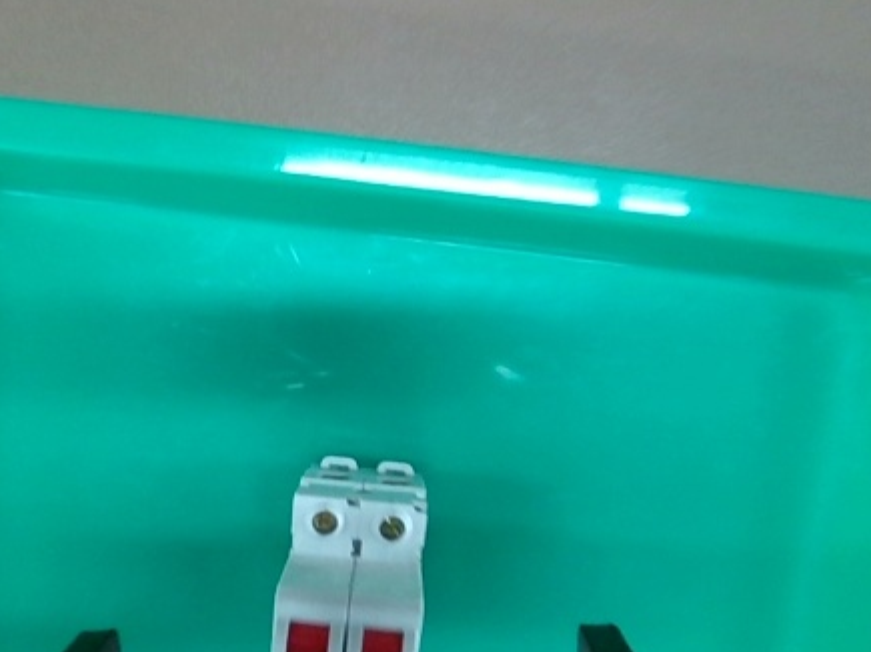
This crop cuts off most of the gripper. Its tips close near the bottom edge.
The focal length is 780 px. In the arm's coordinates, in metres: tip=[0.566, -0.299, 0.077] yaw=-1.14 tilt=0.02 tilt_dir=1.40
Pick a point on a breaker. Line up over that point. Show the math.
Breaker: pixel (347, 645)
Spot straight below the gripper: (357, 596)
Error right in the picture ≈ -0.003 m
Error up in the picture ≈ -0.011 m
Picture right, in the arm's axes = (cos(yaw), sin(yaw)) = (cos(-1.14), sin(-1.14)) = (0.418, -0.909)
Picture up, in the arm's axes = (-sin(yaw), cos(yaw)) = (0.909, 0.418)
Move = error right · picture right + error up · picture up = -0.003 · (0.418, -0.909) + (-0.011) · (0.909, 0.418) = (-0.011, -0.002) m
Goal = tip + move = (0.566, -0.299) + (-0.011, -0.002) = (0.555, -0.301) m
Length of the move = √((-0.011)² + (-0.002)²) = 0.011 m
Lined up already (within 0.02 m)? 0.011 < 0.02, so yes
